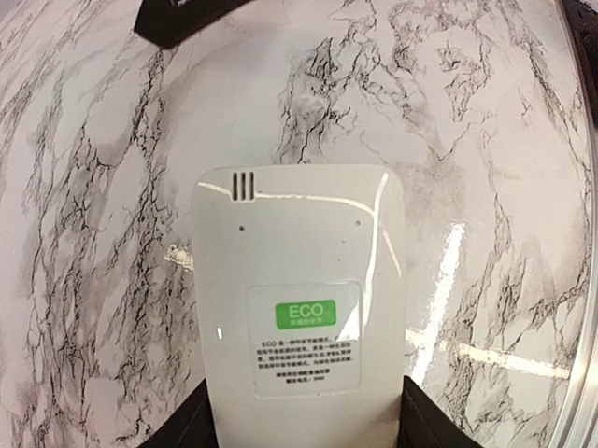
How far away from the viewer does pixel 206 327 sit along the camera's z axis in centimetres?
7.3

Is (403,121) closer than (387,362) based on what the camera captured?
No

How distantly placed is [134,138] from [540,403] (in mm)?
297

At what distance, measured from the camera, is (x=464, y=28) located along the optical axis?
192mm

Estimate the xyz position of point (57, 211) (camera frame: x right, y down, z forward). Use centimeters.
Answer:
(-16.3, -1.3, 16.4)

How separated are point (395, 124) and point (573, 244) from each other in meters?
0.140

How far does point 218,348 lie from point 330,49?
190 millimetres

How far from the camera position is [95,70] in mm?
190

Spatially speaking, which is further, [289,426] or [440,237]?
[440,237]

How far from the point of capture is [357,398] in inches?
2.88

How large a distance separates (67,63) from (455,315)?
34.6cm

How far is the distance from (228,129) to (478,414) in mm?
213

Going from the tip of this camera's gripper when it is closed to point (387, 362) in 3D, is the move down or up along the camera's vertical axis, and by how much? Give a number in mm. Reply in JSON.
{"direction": "up", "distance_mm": 19}

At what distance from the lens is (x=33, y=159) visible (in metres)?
0.174

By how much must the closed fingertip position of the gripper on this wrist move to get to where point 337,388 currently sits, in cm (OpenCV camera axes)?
(0.7, -1.3, -2.0)

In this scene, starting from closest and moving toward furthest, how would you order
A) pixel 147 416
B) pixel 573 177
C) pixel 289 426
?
pixel 289 426 < pixel 147 416 < pixel 573 177

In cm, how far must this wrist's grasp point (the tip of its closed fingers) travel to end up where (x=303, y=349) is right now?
3.1

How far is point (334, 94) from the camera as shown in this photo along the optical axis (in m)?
0.176

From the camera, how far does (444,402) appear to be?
136 millimetres

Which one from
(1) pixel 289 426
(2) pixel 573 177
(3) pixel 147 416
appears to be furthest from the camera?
(2) pixel 573 177

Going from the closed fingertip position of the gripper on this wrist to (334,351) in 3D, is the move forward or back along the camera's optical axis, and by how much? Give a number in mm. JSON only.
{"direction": "back", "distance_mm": 20}

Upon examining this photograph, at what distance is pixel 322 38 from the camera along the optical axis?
18.7 centimetres

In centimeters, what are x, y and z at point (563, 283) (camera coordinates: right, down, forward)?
(15.9, 3.2, 14.7)

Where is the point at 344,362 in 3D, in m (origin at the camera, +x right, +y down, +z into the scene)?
(0.010, 0.033, 0.073)

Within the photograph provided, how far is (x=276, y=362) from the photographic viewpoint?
73mm

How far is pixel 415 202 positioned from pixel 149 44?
0.729ft

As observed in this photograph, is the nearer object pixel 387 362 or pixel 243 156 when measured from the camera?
pixel 387 362
